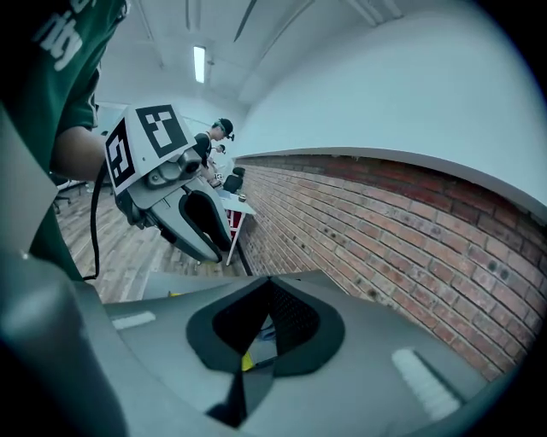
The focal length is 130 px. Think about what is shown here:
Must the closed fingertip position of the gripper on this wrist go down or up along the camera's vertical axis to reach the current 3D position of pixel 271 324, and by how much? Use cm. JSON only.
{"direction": "down", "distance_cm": 19.3}

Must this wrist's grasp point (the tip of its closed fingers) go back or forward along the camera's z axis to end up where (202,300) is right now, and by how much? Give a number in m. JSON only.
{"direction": "back", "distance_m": 0.047}

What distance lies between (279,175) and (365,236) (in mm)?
1024

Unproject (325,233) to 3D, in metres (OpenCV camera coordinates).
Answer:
(0.327, 0.113, 0.759)

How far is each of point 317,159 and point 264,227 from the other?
86.4 cm

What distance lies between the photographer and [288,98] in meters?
1.25

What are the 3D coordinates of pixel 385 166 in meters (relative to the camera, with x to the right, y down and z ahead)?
(0.565, -0.242, 0.503)

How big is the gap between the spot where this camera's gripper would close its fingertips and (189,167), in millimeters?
145

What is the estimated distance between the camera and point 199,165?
0.476ft

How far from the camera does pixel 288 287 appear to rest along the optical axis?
8.9 cm

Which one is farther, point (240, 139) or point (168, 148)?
point (240, 139)

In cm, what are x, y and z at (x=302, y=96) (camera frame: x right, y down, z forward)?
(30.5, -117.2, 99.4)

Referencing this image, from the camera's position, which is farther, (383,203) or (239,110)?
(239,110)

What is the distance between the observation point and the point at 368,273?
0.49 m

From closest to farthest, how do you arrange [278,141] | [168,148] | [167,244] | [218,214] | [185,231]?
[168,148], [185,231], [218,214], [278,141], [167,244]

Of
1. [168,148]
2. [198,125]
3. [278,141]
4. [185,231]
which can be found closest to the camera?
[168,148]

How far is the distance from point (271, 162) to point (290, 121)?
558mm

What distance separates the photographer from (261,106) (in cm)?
210.8

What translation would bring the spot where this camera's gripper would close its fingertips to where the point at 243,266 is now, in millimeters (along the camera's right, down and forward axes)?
(-373, 627, 1504)

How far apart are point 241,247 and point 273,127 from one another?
1724mm

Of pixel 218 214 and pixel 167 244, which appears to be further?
pixel 167 244

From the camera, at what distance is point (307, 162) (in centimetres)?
101.2

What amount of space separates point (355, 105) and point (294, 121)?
0.64m

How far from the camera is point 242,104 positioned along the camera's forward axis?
306.5cm

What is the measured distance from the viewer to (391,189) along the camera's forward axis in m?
0.47

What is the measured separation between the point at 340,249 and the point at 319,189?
42.7 centimetres

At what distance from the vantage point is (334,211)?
0.73 metres
